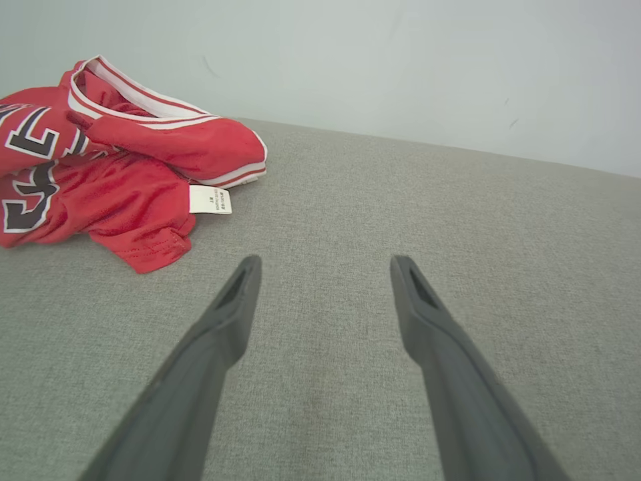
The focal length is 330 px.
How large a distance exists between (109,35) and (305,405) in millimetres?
662

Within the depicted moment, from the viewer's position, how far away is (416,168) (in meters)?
0.373

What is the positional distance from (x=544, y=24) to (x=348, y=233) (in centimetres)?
51.3

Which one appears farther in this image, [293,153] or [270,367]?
[293,153]

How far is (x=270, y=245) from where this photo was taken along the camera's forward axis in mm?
260

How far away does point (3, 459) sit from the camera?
161 mm

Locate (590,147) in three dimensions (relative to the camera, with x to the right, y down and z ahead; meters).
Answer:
(0.531, -0.183, 0.615)

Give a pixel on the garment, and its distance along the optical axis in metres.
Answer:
[76,161], 0.237 metres

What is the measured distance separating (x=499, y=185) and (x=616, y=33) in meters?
0.403

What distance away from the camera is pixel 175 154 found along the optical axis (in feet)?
0.843

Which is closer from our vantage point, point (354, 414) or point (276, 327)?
point (354, 414)

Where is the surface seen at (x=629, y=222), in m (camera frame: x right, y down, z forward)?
(0.337, -0.020, 0.341)

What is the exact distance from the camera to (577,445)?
0.190 metres

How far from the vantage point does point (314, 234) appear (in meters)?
0.273

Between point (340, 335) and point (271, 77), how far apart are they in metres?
0.504

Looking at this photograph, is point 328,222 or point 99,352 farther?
point 328,222

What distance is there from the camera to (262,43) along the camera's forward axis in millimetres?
529

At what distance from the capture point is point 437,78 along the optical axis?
54.9cm
